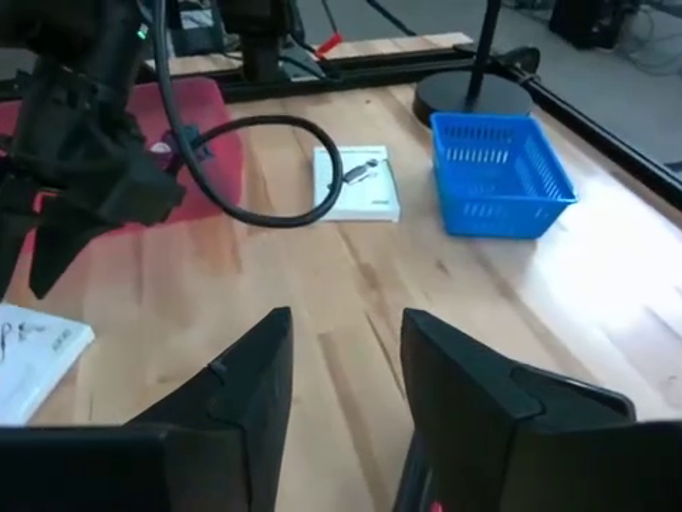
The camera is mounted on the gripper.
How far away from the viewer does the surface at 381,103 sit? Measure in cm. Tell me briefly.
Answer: Approximately 65.4 cm.
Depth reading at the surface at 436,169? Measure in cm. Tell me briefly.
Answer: It's roughly 49.6 cm from the lens.
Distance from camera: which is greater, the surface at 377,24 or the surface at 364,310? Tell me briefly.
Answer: The more distant is the surface at 377,24.
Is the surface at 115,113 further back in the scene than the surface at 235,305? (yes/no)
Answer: No.
